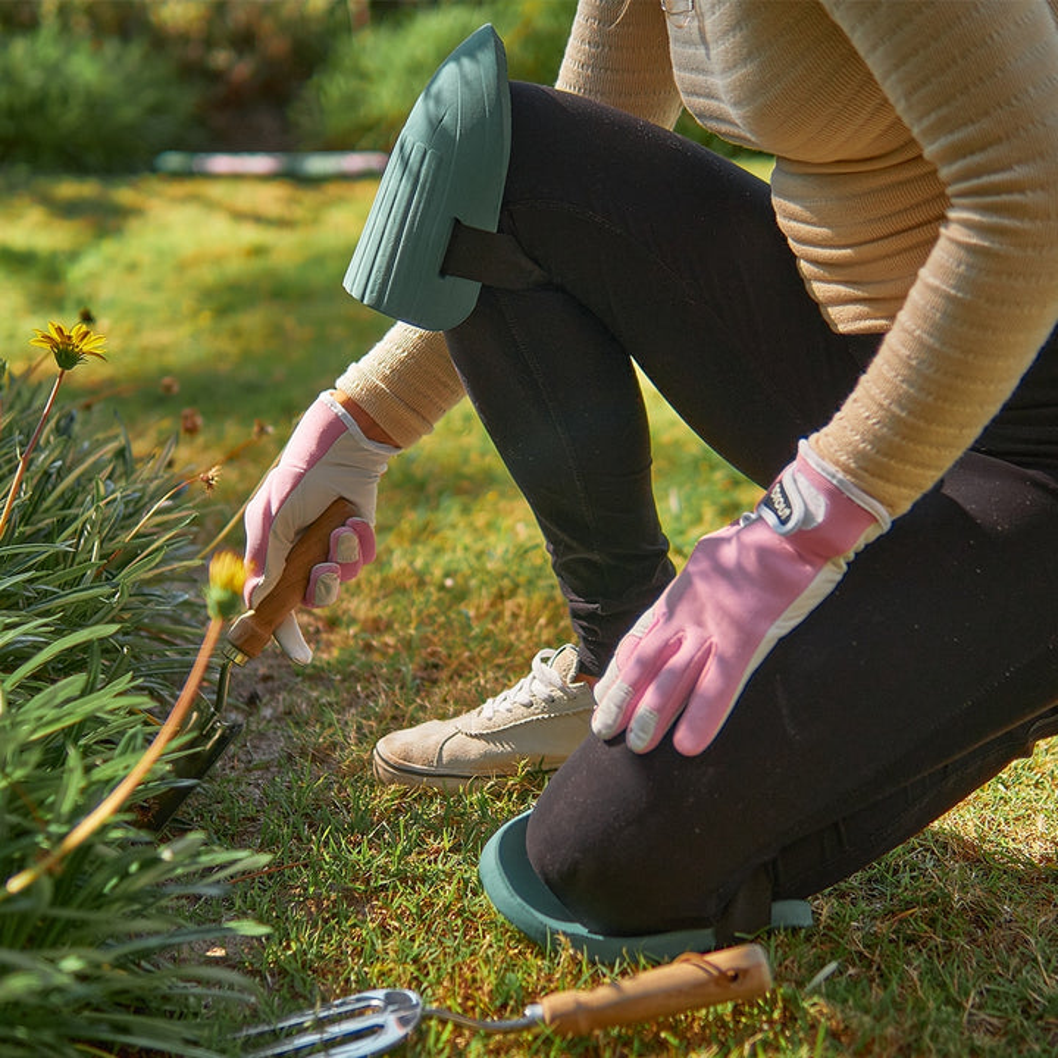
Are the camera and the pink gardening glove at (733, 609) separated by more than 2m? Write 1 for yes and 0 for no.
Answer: 0
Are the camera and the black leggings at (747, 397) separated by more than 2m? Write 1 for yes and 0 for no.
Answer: 0
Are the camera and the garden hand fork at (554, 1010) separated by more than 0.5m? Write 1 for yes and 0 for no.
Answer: 1
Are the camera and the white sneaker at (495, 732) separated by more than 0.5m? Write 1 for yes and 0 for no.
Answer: 1
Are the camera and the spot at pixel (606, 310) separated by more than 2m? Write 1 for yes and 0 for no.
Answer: 0
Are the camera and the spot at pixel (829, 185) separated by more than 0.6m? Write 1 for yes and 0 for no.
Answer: 1
